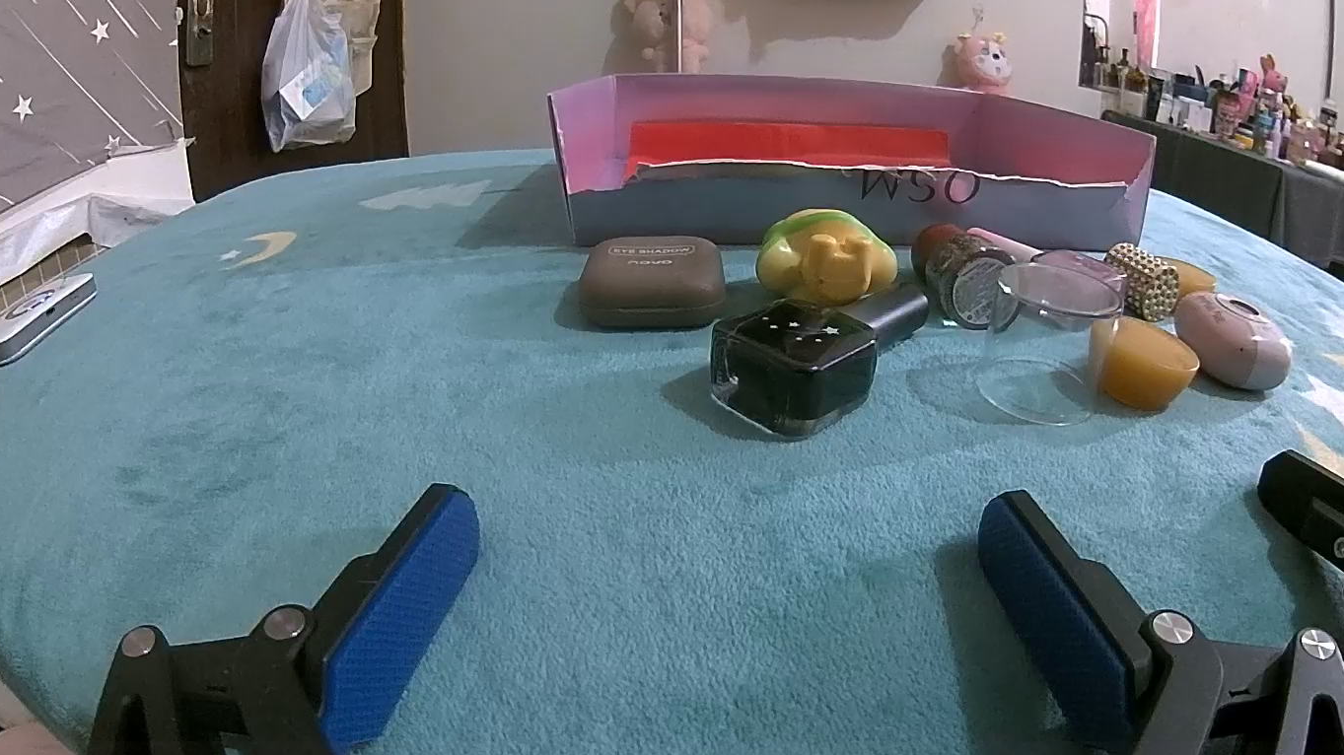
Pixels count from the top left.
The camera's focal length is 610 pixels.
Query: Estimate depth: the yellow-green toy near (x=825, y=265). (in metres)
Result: Around 0.187 m.
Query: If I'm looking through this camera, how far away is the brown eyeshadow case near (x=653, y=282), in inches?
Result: Estimated at 7.6 in.
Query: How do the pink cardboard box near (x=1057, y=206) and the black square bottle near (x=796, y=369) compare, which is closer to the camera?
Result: Going with the black square bottle.
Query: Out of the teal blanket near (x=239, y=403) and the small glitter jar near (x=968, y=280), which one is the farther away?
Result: I'd go with the small glitter jar.
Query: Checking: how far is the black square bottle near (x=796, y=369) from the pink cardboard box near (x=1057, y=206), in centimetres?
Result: The distance is about 21.1 cm.
